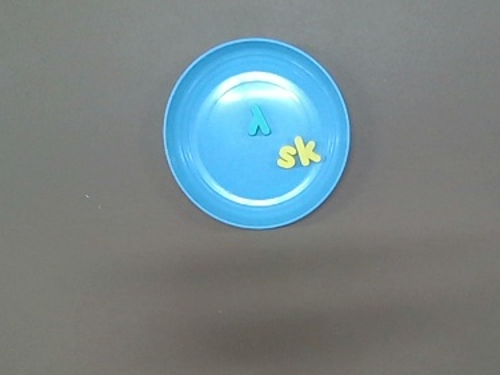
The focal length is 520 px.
Prompt: Tell me the width of the blue plate in the real world.
Response: Roughly 195 mm.

Prompt: what is distance of the blue plate to the camera
Response: It's about 559 mm away.

